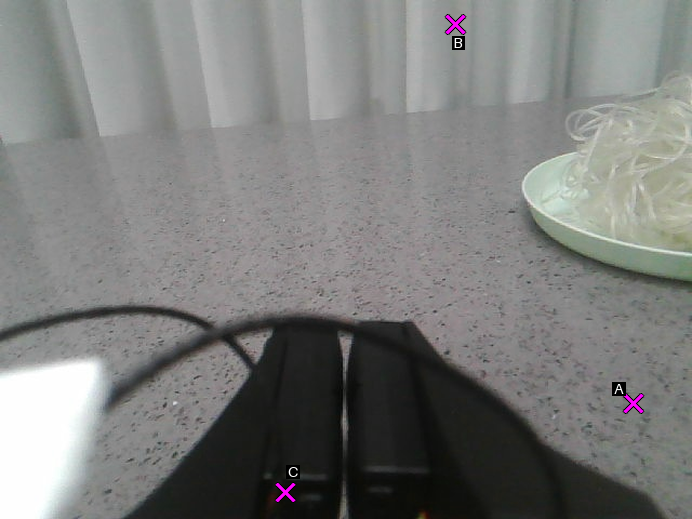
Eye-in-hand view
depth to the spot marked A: 20.1 cm.
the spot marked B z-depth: 65.8 cm.
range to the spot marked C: 7.0 cm.
